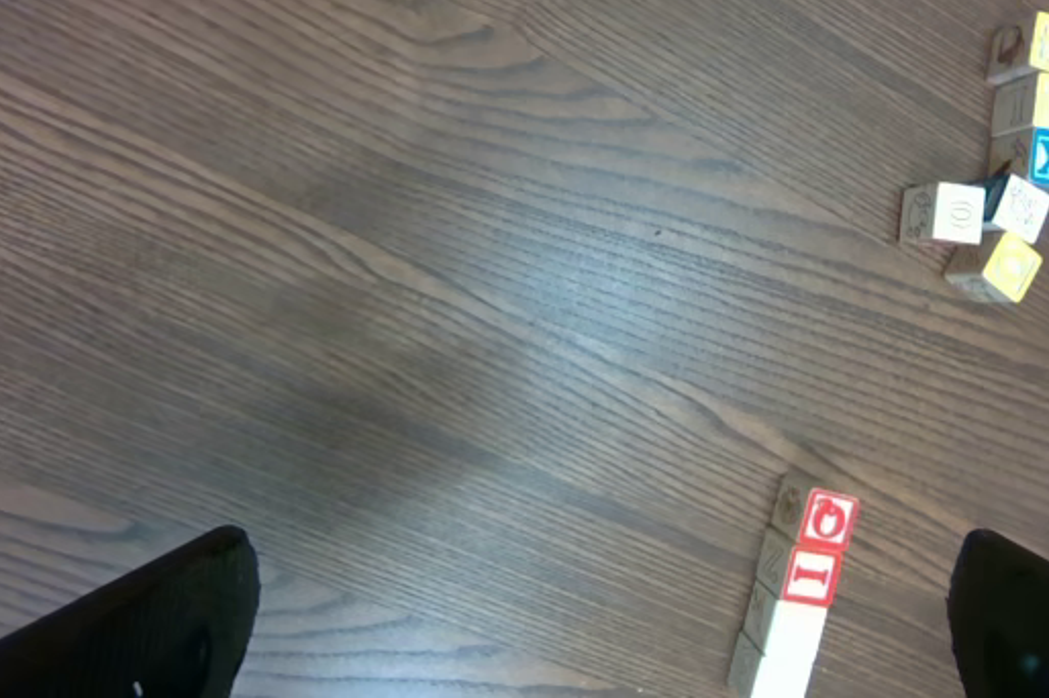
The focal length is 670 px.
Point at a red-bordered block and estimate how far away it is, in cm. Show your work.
Position in the image: (833, 507)
Opposite edges: (820, 547), (837, 495)
Size in the image = √((837 − 820)² + (547 − 495)²) = 55 px
Real size ≈ 2.9 cm
Distance = focal length × real size ÷ size in the image = 670 × 2.9 ÷ 55 = 35.3 cm
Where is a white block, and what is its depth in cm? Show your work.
Position in the image: (943, 205)
Opposite edges: (941, 241), (943, 181)
Size in the image = √((943 − 941)² + (241 − 181)²) = 60 px
Real size ≈ 3.1 cm
Distance = focal length × real size ÷ size in the image = 670 × 3.1 ÷ 60 = 34.6 cm
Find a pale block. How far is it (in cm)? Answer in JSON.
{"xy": [1033, 45], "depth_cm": 35.9}
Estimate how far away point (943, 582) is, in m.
0.090
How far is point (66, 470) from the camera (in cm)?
29.3
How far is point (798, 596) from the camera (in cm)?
34.5
